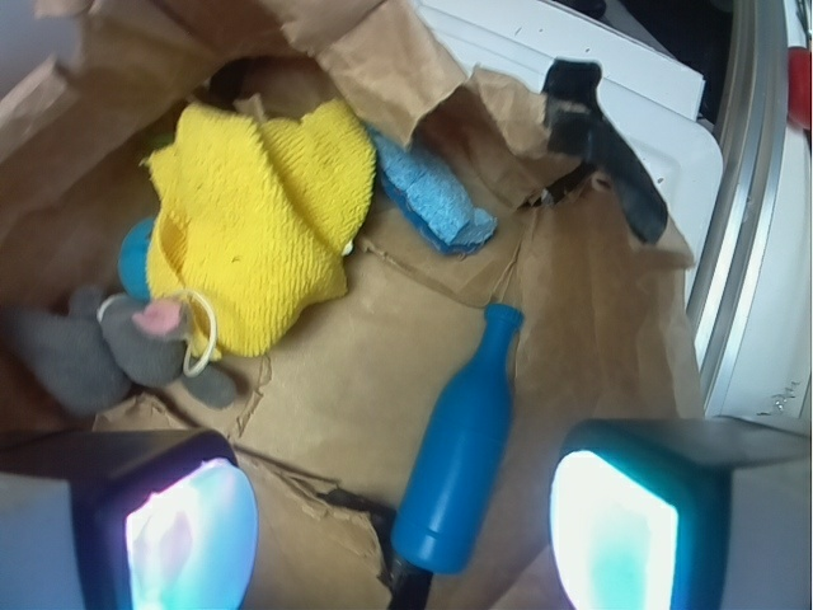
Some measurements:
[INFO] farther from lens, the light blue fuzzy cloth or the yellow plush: the light blue fuzzy cloth
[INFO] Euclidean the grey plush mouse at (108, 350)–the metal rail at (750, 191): 31.6 centimetres
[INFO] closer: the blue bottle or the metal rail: the blue bottle
